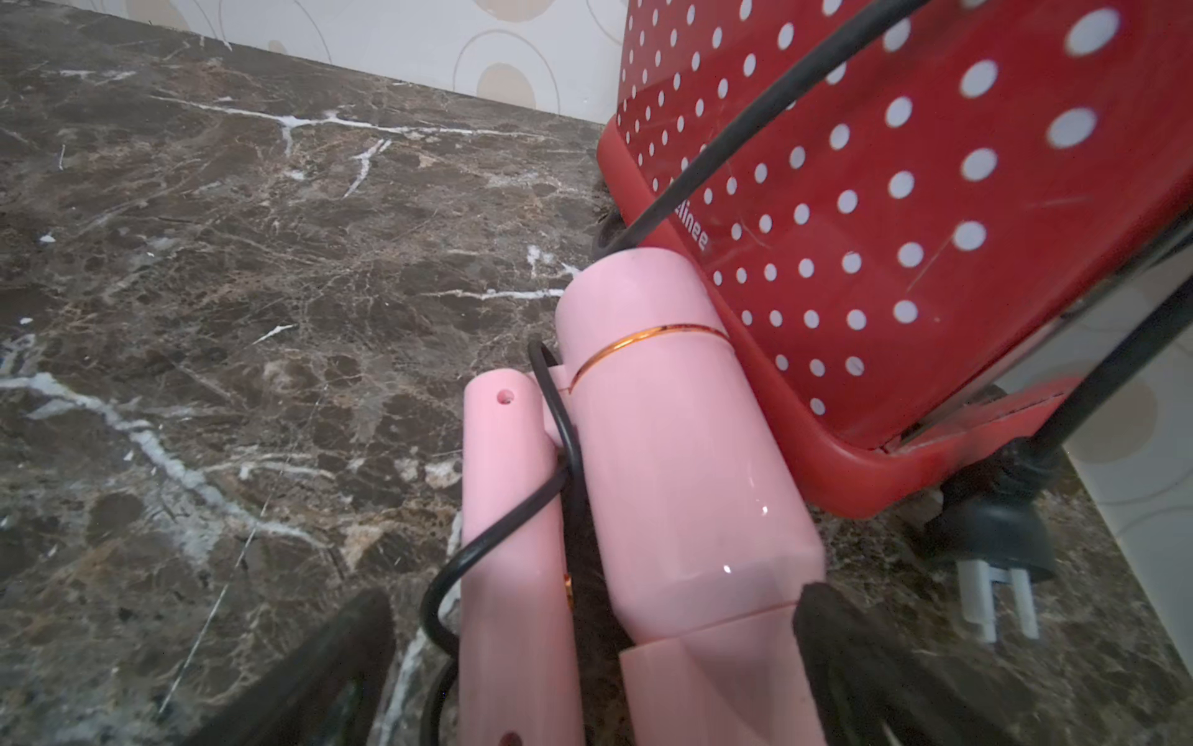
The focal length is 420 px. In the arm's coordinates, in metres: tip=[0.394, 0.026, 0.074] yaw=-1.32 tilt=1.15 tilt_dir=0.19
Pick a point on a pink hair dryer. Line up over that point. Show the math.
Pink hair dryer: at (706, 532)
Where the gripper would land: (580, 635)
Offset right in the picture ≈ 0.031 m
Offset up in the picture ≈ 0.020 m
Picture right, in the arm's axes = (cos(yaw), sin(yaw)) = (cos(-1.32), sin(-1.32)) = (0.248, -0.969)
Picture up, in the arm's axes = (-sin(yaw), cos(yaw)) = (0.969, 0.248)
Move = offset right × picture right + offset up × picture up = 0.031 × (0.248, -0.969) + 0.020 × (0.969, 0.248) = (0.027, -0.025) m
New position = tip + move = (0.394, 0.026) + (0.027, -0.025) = (0.421, 0.001) m
Length of the move = √(0.027² + (-0.025)²) = 0.037 m
Already lined up (within 0.02 m)? 0.037 ≥ 0.02, so no
